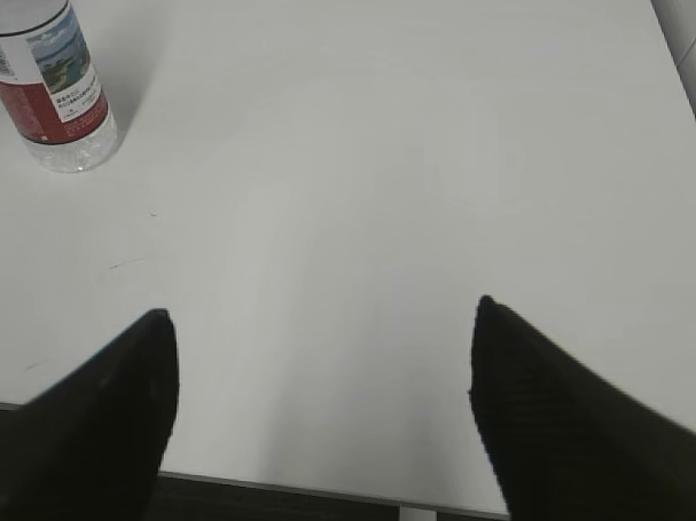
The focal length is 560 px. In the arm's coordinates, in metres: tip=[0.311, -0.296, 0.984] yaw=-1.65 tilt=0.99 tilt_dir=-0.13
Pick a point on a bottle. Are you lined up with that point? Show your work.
Bottle: at (48, 80)
Spot straight below the gripper: (286, 488)
Offset right in the image ≈ -0.156 m
Offset up in the image ≈ 0.224 m
Image right, in the arm's axes = (cos(yaw), sin(yaw)) = (cos(-1.65), sin(-1.65)) = (-0.079, -0.997)
Image up, in the arm's axes = (-sin(yaw), cos(yaw)) = (0.997, -0.079)
Move = offset right * image right + offset up * image up = -0.156 * (-0.079, -0.997) + 0.224 * (0.997, -0.079) = (0.236, 0.138) m
New position = tip + move = (0.311, -0.296) + (0.236, 0.138) = (0.547, -0.158) m
Length of the move = sqrt(0.236^2 + 0.138^2) = 0.273 m
Lined up (within 0.02 m)? 0.273 >= 0.02, so no
